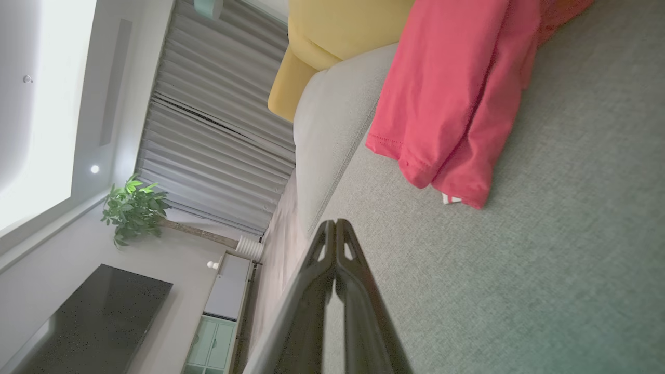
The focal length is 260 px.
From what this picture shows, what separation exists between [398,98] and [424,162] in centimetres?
8.3

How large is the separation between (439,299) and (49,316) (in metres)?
3.084

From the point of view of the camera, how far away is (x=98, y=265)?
2.450 m

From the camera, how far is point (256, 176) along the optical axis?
12.536ft

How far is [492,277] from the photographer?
0.138m

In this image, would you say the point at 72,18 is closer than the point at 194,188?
Yes

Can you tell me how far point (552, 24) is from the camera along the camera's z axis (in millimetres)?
144

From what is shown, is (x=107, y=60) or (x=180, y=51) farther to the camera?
(x=180, y=51)

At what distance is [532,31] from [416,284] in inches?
6.47

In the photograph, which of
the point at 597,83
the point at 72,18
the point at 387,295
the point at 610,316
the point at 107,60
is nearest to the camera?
the point at 610,316

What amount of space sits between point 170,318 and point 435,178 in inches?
118.31

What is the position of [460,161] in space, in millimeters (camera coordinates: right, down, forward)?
(82, -29, 164)

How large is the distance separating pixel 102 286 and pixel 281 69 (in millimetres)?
2653

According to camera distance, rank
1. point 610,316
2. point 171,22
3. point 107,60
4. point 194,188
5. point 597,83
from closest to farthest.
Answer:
point 610,316, point 597,83, point 107,60, point 171,22, point 194,188

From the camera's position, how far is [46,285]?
6.987 feet

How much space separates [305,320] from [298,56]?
2.629m

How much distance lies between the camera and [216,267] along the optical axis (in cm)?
310.3

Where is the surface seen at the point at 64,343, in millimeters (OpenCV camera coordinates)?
(-1999, 1015, 1786)

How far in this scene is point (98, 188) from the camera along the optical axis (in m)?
3.355

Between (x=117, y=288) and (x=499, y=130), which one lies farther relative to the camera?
(x=117, y=288)

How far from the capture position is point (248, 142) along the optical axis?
11.777 ft

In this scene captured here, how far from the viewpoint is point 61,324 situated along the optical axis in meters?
1.877

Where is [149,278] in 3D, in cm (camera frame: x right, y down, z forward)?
(-189.4, 73.4, 259.6)
